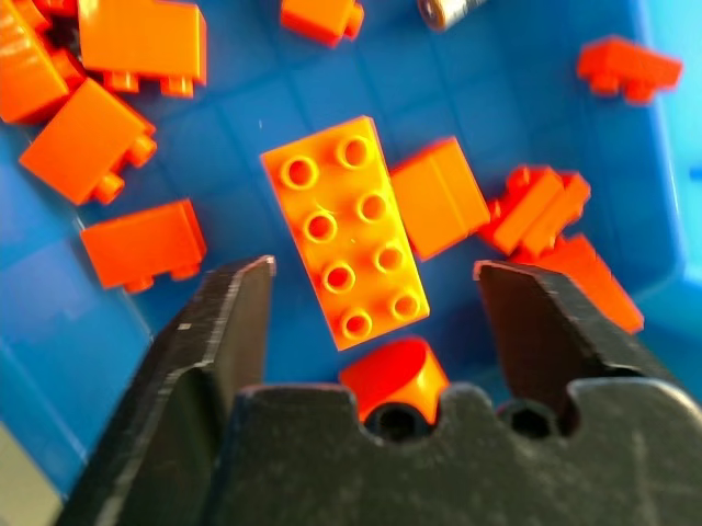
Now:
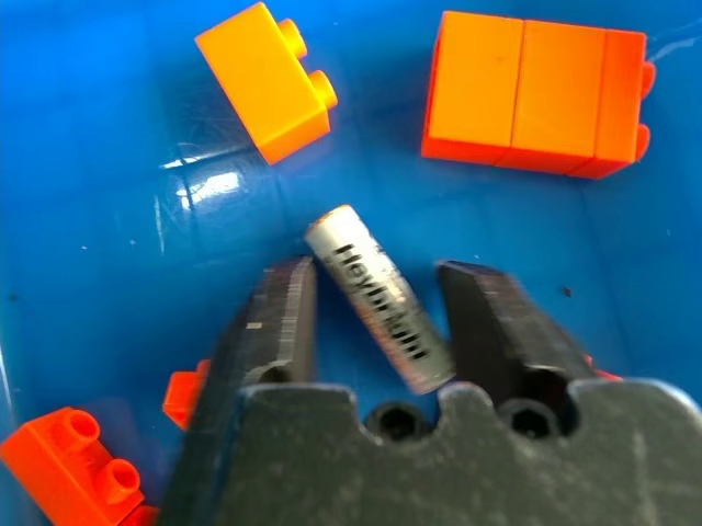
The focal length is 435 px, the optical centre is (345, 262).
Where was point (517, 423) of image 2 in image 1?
on the gripper
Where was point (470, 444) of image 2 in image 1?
on the gripper
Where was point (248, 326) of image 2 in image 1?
on the gripper
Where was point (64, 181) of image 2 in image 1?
out of view
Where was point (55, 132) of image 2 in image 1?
out of view
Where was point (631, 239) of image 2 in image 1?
out of view
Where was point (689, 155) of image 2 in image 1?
out of view
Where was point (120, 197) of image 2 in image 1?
out of view
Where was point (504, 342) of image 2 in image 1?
on the gripper
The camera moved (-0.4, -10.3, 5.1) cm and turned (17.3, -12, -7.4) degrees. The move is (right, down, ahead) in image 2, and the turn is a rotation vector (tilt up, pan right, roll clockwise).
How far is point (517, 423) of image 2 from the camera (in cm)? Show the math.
Match in image 1: it moves with the camera, so can't triangulate
Depth ≈ 6.0 cm
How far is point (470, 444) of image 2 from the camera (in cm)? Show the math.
Match in image 1: it moves with the camera, so can't triangulate
Depth ≈ 5.1 cm
